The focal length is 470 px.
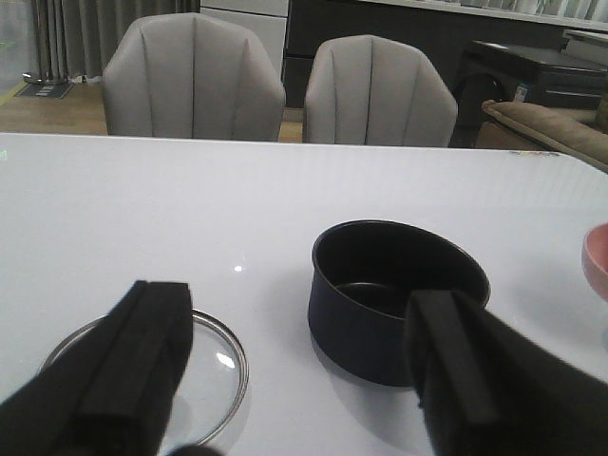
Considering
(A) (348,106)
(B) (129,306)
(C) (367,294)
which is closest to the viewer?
(B) (129,306)

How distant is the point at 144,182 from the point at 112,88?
44.1 centimetres

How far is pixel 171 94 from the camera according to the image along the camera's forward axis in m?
1.186

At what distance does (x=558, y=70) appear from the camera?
5.523 ft

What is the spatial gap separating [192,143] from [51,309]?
48.7cm

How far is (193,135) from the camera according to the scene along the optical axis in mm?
1252

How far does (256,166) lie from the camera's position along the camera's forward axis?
84.0 centimetres

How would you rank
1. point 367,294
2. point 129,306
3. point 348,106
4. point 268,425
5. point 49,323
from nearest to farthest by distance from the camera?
point 129,306 < point 268,425 < point 49,323 < point 367,294 < point 348,106

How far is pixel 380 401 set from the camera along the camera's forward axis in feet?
1.351

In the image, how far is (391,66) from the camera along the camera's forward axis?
131.9cm

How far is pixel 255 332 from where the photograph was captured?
18.59 inches

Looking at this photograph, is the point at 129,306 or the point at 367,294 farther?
the point at 367,294

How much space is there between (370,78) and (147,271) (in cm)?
96.7

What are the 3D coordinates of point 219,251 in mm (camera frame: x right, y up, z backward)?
(-107, -53, -590)

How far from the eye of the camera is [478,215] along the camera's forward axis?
0.773m

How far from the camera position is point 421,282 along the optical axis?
1.687 ft

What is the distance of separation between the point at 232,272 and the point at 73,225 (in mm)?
220

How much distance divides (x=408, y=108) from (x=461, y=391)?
4.319 ft

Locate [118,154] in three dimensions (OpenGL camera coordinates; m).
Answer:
(-0.322, 0.094, -0.813)

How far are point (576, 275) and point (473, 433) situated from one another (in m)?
0.658

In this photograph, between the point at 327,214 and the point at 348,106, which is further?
the point at 348,106

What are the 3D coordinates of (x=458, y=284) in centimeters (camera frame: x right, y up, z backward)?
(15.5, -7.6, -47.5)

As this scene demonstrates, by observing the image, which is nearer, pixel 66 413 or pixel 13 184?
pixel 66 413
